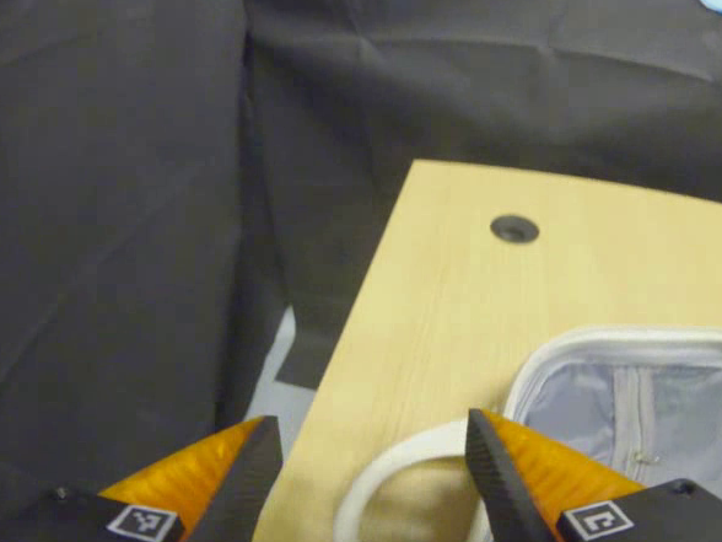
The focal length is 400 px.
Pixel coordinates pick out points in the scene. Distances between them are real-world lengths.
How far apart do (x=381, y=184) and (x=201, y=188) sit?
0.41 m

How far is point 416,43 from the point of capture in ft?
2.13

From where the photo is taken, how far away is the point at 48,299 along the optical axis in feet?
1.41

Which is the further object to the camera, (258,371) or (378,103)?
(258,371)

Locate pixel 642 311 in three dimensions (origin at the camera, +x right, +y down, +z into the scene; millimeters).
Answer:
(320, 54, 363)

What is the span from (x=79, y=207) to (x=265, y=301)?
71.4 cm

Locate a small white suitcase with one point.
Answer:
(645, 417)

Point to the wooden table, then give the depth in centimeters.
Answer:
(569,278), 40.8 centimeters

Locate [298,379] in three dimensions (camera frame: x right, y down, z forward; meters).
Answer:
(-0.204, 0.402, 1.233)

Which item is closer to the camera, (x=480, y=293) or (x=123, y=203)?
(x=480, y=293)

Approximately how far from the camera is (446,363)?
34.1cm

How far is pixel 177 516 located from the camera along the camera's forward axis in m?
0.07

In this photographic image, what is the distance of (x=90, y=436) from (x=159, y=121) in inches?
25.06

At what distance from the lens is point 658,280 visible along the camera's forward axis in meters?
0.39

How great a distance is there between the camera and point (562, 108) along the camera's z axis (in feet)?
2.10

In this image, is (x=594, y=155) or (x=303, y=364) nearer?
(x=594, y=155)

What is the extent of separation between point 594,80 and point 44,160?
0.94m

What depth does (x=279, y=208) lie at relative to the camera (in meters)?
1.04

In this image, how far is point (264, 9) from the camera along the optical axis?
67.0cm
